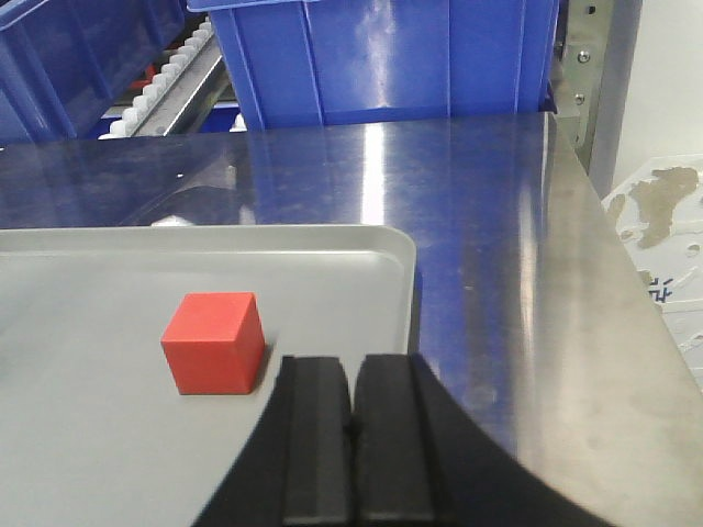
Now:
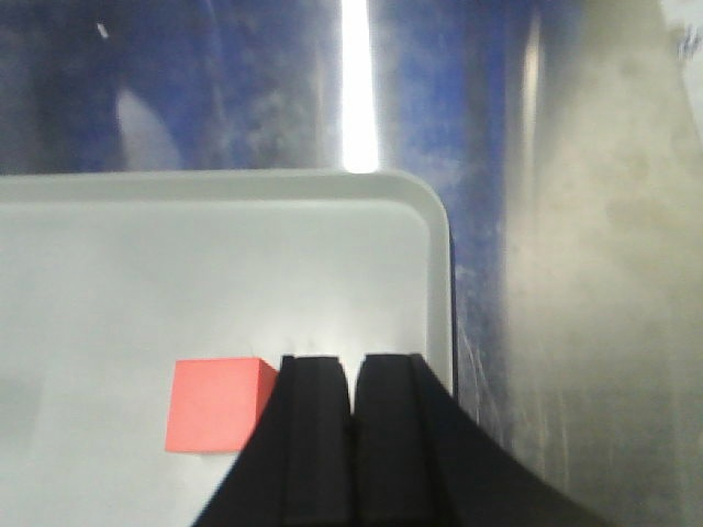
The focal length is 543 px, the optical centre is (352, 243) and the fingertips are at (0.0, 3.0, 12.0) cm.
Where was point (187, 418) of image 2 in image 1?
[186, 324]
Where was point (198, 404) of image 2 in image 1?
[199, 316]
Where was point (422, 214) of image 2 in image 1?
[400, 259]
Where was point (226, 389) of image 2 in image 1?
[224, 310]
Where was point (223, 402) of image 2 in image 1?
[217, 316]
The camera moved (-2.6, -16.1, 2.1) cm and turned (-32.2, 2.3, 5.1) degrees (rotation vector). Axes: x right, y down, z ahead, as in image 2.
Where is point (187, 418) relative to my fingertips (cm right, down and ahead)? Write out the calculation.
Match in image 1: (186, 324)
Lens distortion: small
Corrected for the turn = (186, 324) rotated by (32.2, -2.3, -5.1) degrees = (142, 22)
Shift in y = 22 - 418 = -396 px
Pixels from centre = 22 - 243 = -221 px
Depth = (focal length * move down - pixels from centre * move ahead) / shift = (543 * (-16.1) - (-221) * 2.1) / (-396) = (-8742.3 - (-464.1)) / (-396) = -8278.2 / (-396) = 20.9 cm
Right of the camera = (x - centre x) * depth / focal length = (187 - 352) * 20.9 / 543 = -6.4 cm
Down from the camera = (y - centre y) * depth / focal length = (418 - 243) * 20.9 / 543 = 6.7 cm
Offset = (right, down, depth) - fingertips = (-6.4, 6.7, 20.9) - (0.0, 3.0, 12.0) = (-6.4, 3.7, 8.9) cm
Would the fingertips close on that exact spot? no
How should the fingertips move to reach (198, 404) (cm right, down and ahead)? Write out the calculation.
Match in image 1: (199, 316)
Lens distortion: small
Corrected for the turn = (199, 316) rotated by (32.2, -2.3, -5.1) degrees = (154, 11)
Shift in y = 11 - 404 = -393 px
Pixels from centre = 11 - 243 = -232 px
Depth = (focal length * move down - pixels from centre * move ahead) / shift = (543 * (-16.1) - (-232) * 2.1) / (-393) = (-8742.3 - (-487.2)) / (-393) = -8255.1 / (-393) = 21.0 cm
Right of the camera = (x - centre x) * depth / focal length = (198 - 352) * 21.0 / 543 = -6.0 cm
Down from the camera = (y - centre y) * depth / focal length = (404 - 243) * 21.0 / 543 = 6.2 cm
Offset = (right, down, depth) - fingertips = (-6.0, 6.2, 21.0) - (0.0, 3.0, 12.0) = (-6.0, 3.2, 9.0) cm
Would the fingertips close on that exact spot? no
